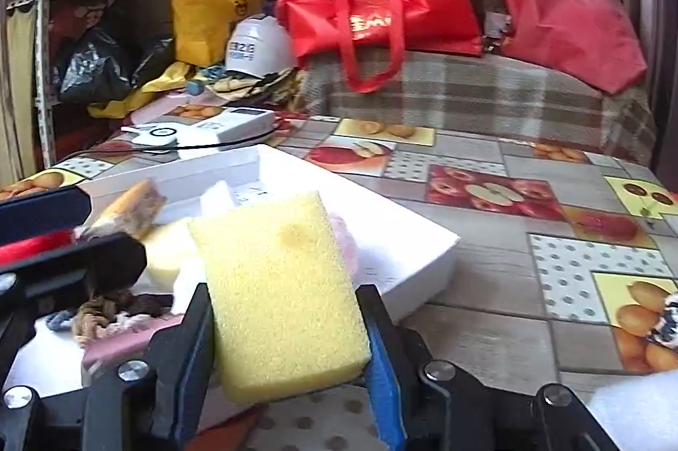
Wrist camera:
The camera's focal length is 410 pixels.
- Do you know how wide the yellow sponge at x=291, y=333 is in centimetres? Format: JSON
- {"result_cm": 3.8}
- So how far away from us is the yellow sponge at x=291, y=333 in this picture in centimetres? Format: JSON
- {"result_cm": 9.9}
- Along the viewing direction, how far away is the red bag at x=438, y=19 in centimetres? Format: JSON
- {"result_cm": 66.4}
